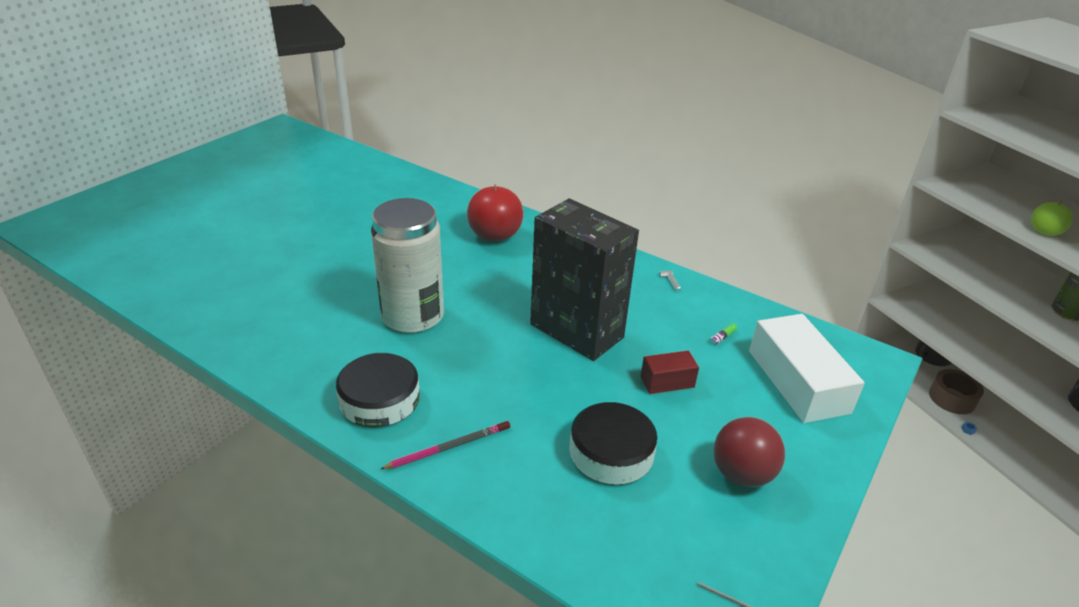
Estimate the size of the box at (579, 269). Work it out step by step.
Physical size: about 16.5 cm
Edges: (569, 346), (589, 207)
Size in pixels = sqrt((589 - 569)^2 + (346 - 207)^2) = 140 px
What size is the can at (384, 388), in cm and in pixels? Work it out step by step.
Physical size: about 8.2 cm
Edges: (337, 395), (418, 384)
Size in pixels = sqrt((418 - 337)^2 + (395 - 384)^2) = 82 px
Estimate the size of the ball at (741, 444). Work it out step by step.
Physical size: about 6.4 cm
Edges: (723, 426), (774, 477)
Size in pixels = sqrt((774 - 723)^2 + (477 - 426)^2) = 72 px
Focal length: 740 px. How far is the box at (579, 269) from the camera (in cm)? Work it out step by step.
Depth = focal length * physical size / size in pixels = 740 * 16.5 / 140 = 87.2 cm
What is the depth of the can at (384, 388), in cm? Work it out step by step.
Depth = focal length * physical size / size in pixels = 740 * 8.2 / 82 = 74.0 cm
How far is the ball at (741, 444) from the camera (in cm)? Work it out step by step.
Depth = focal length * physical size / size in pixels = 740 * 6.4 / 72 = 65.8 cm
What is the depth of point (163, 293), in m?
0.930
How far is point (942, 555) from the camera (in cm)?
140.8
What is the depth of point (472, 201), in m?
1.023
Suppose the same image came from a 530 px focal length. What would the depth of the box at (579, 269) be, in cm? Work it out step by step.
Depth = focal length * physical size / size in pixels = 530 * 16.5 / 140 = 62.5 cm
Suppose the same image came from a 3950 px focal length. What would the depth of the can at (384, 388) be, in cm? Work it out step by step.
Depth = focal length * physical size / size in pixels = 3950 * 8.2 / 82 = 395.0 cm
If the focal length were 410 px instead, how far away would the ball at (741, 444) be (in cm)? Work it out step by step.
Depth = focal length * physical size / size in pixels = 410 * 6.4 / 72 = 36.4 cm
